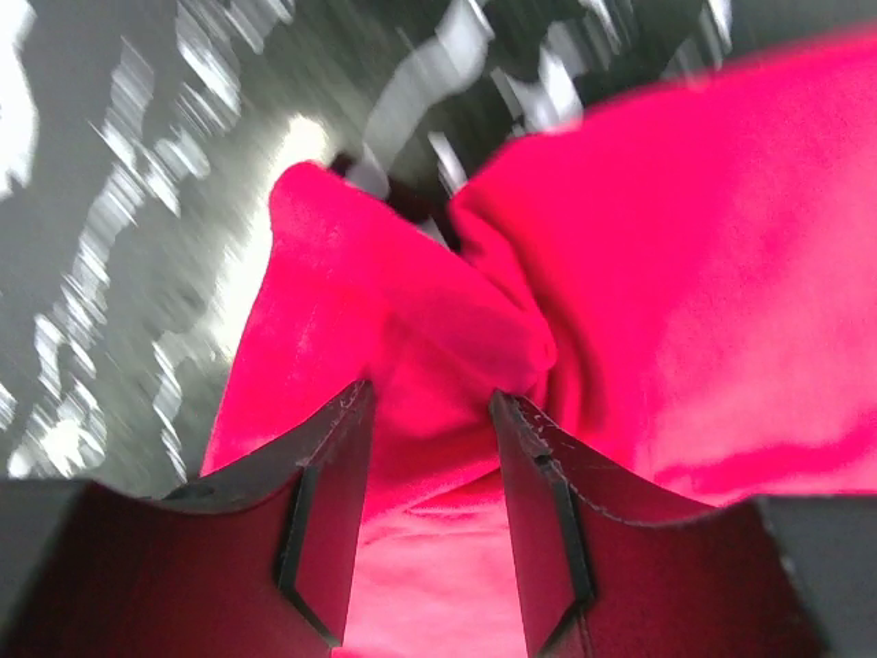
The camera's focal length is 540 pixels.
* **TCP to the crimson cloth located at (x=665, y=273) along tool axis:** 0.011 m.
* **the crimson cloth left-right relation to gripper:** Right.
